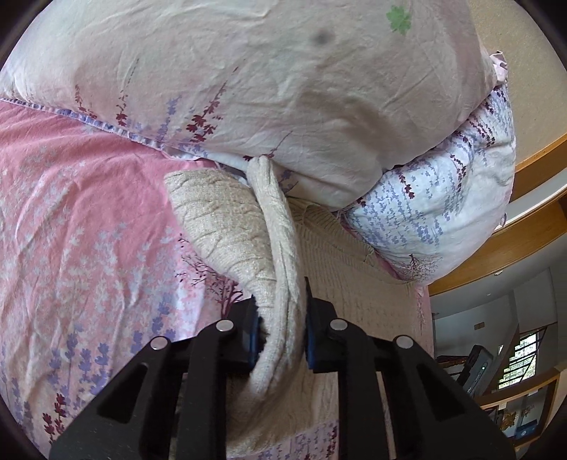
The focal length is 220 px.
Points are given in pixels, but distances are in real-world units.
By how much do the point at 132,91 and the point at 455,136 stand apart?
34.5 cm

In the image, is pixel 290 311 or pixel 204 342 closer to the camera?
pixel 204 342

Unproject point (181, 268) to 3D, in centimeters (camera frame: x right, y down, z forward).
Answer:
(-7.4, 2.7, 14.6)

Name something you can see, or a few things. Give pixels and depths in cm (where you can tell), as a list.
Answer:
- sweater (279, 255): 10.8 cm
- window (525, 357)

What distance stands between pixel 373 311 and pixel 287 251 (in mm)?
237

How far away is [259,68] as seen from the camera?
94 mm

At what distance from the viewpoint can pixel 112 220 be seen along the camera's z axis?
0.400ft

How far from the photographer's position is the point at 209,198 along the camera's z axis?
0.395 ft

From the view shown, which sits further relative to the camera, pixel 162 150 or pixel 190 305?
pixel 162 150

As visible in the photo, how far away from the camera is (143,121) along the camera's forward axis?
0.117 m

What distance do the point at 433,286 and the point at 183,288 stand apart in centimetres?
188.7

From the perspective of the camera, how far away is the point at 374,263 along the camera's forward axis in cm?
33.3

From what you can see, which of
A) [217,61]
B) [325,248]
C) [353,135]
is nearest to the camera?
[217,61]

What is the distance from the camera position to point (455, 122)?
16.4cm

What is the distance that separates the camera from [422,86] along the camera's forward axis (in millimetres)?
115

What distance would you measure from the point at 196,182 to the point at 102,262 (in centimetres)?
8.7

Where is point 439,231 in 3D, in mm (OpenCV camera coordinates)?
(248, 0, 279)

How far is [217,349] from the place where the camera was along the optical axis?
63 mm
